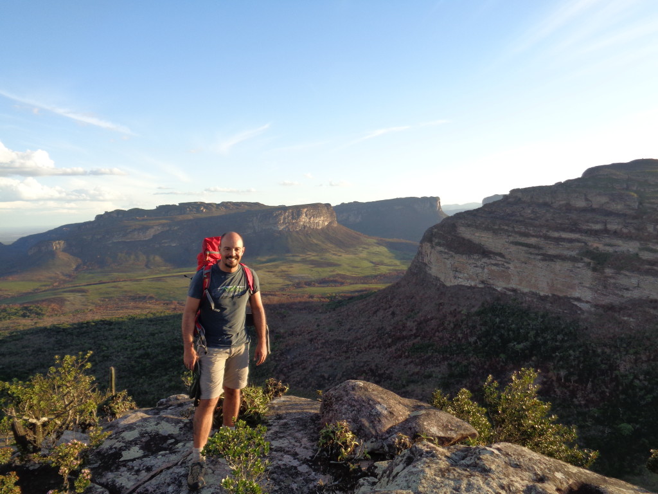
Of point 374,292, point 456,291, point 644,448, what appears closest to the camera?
point 644,448

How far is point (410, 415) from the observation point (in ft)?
22.7

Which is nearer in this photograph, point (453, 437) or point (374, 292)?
point (453, 437)

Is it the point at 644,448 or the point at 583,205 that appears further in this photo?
the point at 583,205

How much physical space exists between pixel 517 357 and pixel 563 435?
17100 mm

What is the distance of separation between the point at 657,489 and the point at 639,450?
2.75 m

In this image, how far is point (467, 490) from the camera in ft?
12.8

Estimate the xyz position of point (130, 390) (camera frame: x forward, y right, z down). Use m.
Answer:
(27.75, -16.42, 11.90)

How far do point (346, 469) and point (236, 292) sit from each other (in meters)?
3.51

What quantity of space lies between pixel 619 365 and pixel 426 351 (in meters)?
12.5

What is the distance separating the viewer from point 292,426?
23.9 ft

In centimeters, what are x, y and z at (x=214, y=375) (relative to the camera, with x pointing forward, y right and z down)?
(579, -198, 221)

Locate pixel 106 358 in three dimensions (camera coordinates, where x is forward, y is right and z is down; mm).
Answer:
(34906, -23138, 11619)

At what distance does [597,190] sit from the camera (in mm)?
30406

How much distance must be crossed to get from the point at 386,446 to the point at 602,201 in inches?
1296

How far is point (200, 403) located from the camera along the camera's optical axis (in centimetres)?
578

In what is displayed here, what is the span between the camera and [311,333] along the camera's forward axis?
125 feet

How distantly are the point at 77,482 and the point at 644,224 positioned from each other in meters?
34.5

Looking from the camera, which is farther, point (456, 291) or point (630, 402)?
point (456, 291)

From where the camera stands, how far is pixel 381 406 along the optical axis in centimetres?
702

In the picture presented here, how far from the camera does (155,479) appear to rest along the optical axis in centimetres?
547

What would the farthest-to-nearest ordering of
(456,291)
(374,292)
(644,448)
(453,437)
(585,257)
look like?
(374,292) → (456,291) → (585,257) → (644,448) → (453,437)

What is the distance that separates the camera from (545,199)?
3234cm
